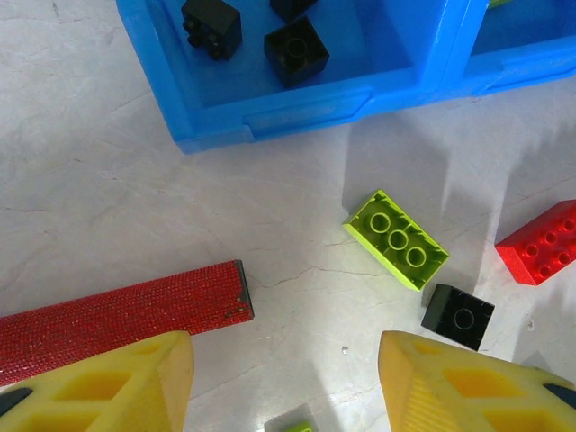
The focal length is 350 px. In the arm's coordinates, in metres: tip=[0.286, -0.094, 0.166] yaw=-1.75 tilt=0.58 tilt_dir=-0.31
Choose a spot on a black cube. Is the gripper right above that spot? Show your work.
Black cube: at (456, 315)
Where the gripper would land: (265, 296)
Error right in the image ≈ 0.121 m
Error up in the image ≈ -0.012 m
Image right, in the arm's axes = (cos(yaw), sin(yaw)) = (cos(-1.75), sin(-1.75)) = (-0.178, -0.984)
Image up, in the arm's axes = (-sin(yaw), cos(yaw)) = (0.984, -0.178)
Move = error right × image right + error up × image up = 0.121 × (-0.178, -0.984) + (-0.012) × (0.984, -0.178) = (-0.033, -0.117) m
Goal = tip + move = (0.286, -0.094) + (-0.033, -0.117) = (0.253, -0.211) m
Distance to move = √((-0.033)² + (-0.117)²) = 0.122 m
Lined up (within 0.02 m)? 0.122 ≥ 0.02, so no
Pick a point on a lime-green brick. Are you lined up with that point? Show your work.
Lime-green brick: at (381, 225)
Where the gripper would land: (265, 296)
Error right in the image ≈ 0.075 m
Error up in the image ≈ 0.047 m
Image right, in the arm's axes = (cos(yaw), sin(yaw)) = (cos(-1.75), sin(-1.75)) = (-0.178, -0.984)
Image up, in the arm's axes = (-sin(yaw), cos(yaw)) = (0.984, -0.178)
Move = error right × image right + error up × image up = 0.075 × (-0.178, -0.984) + 0.047 × (0.984, -0.178) = (0.033, -0.082) m
Goal = tip + move = (0.286, -0.094) + (0.033, -0.082) = (0.319, -0.176) m
Distance to move = √(0.033² + (-0.082)²) = 0.088 m
Lined up (within 0.02 m)? 0.088 ≥ 0.02, so no
